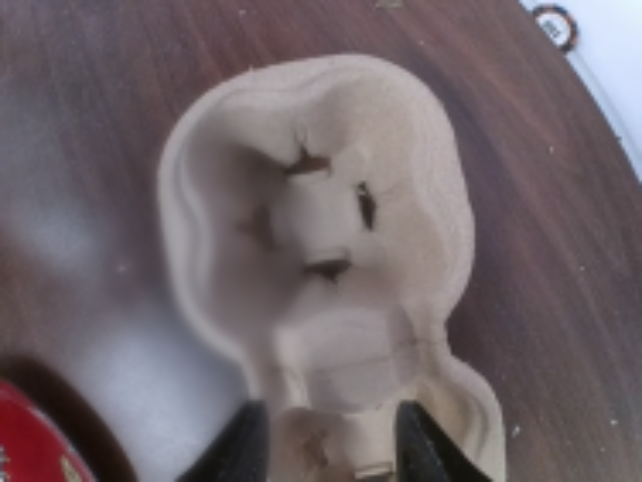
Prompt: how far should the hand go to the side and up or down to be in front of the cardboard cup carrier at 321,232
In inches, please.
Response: 0.2 inches left, 1.1 inches up

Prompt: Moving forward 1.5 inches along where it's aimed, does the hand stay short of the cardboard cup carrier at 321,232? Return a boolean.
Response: true

